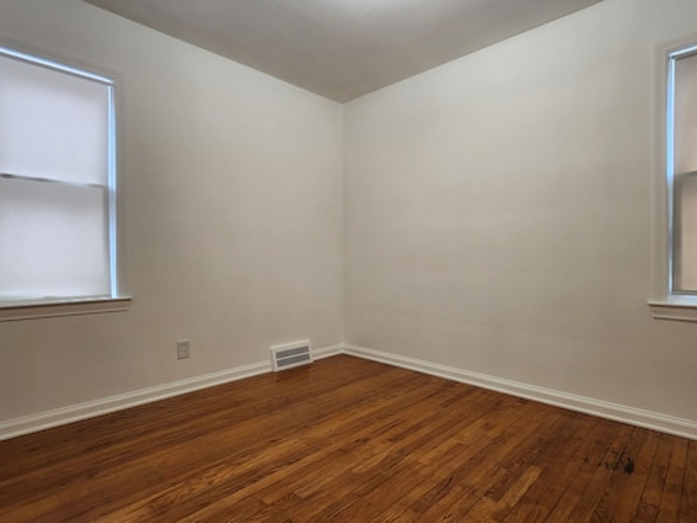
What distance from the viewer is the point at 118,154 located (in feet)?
9.05

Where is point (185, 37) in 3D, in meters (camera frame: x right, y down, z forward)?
(-1.21, -1.68, 3.00)

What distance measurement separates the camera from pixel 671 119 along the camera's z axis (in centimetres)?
219

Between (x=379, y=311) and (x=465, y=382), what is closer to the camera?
(x=465, y=382)

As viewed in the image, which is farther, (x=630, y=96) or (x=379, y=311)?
(x=379, y=311)

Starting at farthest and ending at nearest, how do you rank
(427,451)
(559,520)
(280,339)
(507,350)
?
(280,339), (507,350), (427,451), (559,520)

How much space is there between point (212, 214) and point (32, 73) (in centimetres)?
134

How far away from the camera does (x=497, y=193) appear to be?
2.97 m

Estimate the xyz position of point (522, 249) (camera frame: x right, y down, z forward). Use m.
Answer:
(1.30, -0.09, 2.83)

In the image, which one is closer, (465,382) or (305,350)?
(465,382)

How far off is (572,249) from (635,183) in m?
0.54

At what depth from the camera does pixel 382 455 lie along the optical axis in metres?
2.04

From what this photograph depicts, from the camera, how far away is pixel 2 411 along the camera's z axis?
2.37 meters

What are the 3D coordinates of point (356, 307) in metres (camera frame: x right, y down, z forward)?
(0.10, 0.48, 4.10)

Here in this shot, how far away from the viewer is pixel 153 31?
9.54 feet

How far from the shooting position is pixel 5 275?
7.93 feet

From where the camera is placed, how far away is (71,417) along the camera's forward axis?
101 inches

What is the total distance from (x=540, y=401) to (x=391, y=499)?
157 cm

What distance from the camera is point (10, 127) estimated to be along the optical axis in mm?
2424

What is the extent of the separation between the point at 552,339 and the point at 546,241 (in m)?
0.69

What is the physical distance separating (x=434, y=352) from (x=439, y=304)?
16.9 inches

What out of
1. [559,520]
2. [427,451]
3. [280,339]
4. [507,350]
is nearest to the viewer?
[559,520]

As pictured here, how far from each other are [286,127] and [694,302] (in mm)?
3387
